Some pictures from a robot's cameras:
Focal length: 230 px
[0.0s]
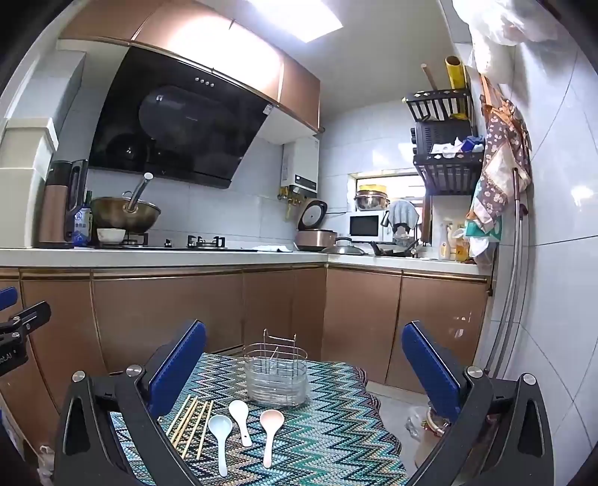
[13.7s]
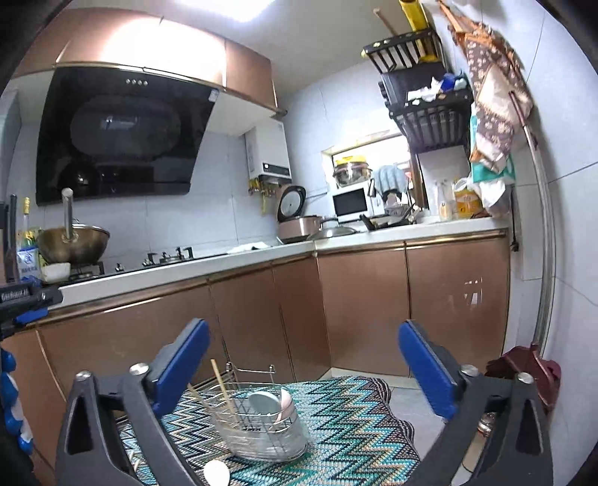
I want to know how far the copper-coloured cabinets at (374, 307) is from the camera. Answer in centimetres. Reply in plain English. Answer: It's about 99.9 cm away.
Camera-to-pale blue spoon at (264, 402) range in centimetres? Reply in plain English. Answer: About 27.8 cm.
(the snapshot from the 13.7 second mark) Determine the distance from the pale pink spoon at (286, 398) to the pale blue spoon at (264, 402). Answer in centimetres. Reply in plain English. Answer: 3.5 cm or so.
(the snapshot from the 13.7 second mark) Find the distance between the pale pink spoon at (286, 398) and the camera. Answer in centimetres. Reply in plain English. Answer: Maybe 27.4 cm.
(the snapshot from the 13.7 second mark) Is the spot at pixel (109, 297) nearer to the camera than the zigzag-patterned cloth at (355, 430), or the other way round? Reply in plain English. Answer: The zigzag-patterned cloth at (355, 430) is nearer.
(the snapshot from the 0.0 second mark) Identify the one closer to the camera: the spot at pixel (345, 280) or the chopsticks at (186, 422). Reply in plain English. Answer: The chopsticks at (186, 422), by the look of it.
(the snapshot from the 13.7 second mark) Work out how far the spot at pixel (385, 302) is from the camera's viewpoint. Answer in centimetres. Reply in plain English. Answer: 96.4 cm, roughly.
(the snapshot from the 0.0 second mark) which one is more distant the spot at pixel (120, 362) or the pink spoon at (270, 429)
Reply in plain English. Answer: The spot at pixel (120, 362) is deeper.
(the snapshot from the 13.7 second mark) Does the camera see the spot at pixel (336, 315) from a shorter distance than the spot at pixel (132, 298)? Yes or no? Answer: No
